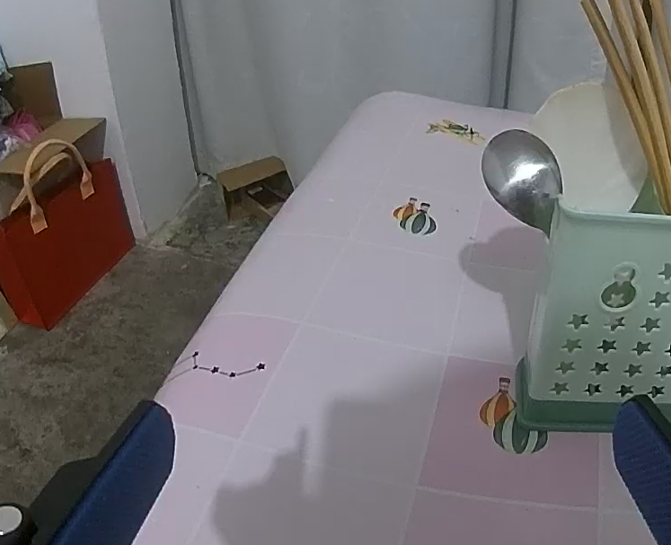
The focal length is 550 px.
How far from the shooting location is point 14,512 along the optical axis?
0.070 m

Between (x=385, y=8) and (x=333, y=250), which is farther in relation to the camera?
(x=385, y=8)

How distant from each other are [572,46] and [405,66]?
1.101ft

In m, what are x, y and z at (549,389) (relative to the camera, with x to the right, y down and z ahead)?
(0.109, 0.061, 0.264)

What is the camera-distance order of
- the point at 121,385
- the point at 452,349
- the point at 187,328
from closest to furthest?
the point at 452,349 → the point at 121,385 → the point at 187,328

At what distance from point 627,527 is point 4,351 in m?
1.172

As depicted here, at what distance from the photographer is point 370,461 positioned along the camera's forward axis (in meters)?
0.275

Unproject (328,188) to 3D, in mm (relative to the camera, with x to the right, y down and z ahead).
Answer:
(-7, -78, 509)

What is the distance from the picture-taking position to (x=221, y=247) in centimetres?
127.9

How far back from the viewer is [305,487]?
26.4 cm

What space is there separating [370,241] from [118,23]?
3.091 ft

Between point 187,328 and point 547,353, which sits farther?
point 187,328

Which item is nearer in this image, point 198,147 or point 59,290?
point 59,290

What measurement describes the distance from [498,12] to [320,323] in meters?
0.877

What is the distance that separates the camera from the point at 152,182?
4.263 feet

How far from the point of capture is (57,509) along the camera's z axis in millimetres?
72

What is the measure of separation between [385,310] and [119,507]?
0.293m

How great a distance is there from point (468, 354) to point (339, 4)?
903 mm

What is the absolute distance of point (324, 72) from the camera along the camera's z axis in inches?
43.85

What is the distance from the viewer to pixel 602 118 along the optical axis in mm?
234

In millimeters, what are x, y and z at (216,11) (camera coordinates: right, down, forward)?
(-297, -616, 1190)

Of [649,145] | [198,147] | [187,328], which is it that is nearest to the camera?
[649,145]

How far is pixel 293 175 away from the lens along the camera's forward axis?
4.399 ft
